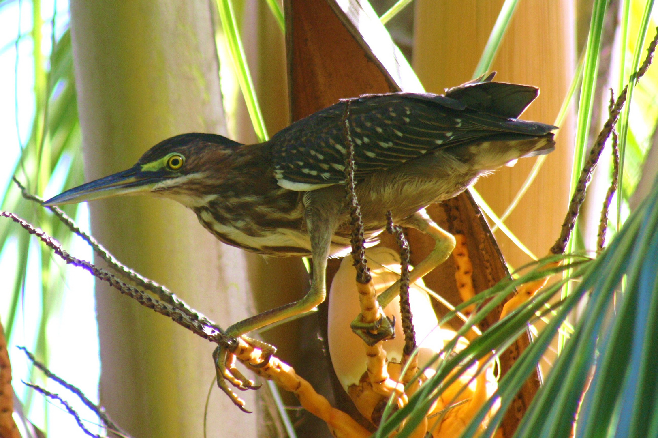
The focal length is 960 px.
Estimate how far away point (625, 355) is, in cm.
41.4
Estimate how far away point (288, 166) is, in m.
0.73
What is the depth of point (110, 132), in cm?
76.4
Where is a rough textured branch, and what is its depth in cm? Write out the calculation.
Position in the image: (112, 259)
Endpoints: (12, 178), (217, 329)
Size in pixels = √((217 - 12)² + (329 - 178)²) = 255 px
Physical size ≈ 15.5 cm
Distance from the camera = focal length · physical size / size in pixels = 960 · 15.5 / 255 = 58.4 cm
